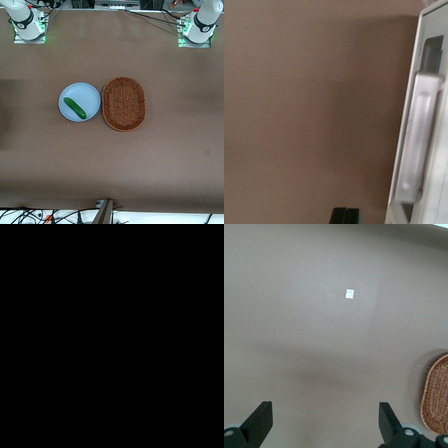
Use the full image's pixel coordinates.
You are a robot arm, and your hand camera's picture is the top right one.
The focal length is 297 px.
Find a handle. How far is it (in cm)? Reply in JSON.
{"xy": [419, 136], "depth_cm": 28.9}
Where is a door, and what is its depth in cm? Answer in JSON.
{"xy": [431, 58], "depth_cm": 33.6}
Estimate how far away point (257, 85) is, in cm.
45.1
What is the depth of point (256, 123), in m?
0.46
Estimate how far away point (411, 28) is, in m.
0.45
